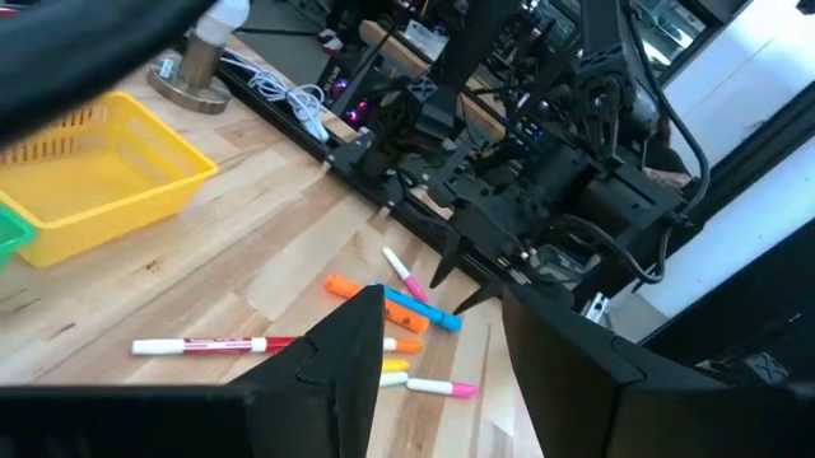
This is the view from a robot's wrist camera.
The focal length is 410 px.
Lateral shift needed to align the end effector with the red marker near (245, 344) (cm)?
Estimate: 13.8 cm to the left.
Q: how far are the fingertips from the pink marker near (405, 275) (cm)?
Around 40.9 cm, I'd say.
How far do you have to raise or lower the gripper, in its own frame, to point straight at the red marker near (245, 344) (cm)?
The TCP, moving up or down in the gripper frame to center on the red marker near (245, 344), needs to go 13.3 cm down.
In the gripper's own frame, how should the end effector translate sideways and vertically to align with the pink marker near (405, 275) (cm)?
It's 1.7 cm to the left and 17.1 cm down in the gripper's frame.
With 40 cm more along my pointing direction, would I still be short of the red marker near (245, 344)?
no
